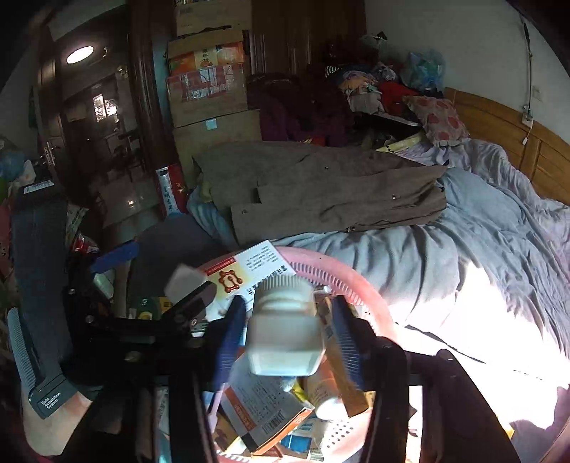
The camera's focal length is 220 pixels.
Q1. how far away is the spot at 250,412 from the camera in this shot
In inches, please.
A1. About 7.7 inches from the camera.

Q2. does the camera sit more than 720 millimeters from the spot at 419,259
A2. No.

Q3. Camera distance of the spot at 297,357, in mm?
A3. About 89 millimeters from the camera.

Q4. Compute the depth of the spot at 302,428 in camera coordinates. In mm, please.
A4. About 199 millimeters.

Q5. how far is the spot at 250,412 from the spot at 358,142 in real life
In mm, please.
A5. I get 1829 millimeters.

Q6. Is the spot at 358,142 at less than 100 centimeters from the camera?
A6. No.

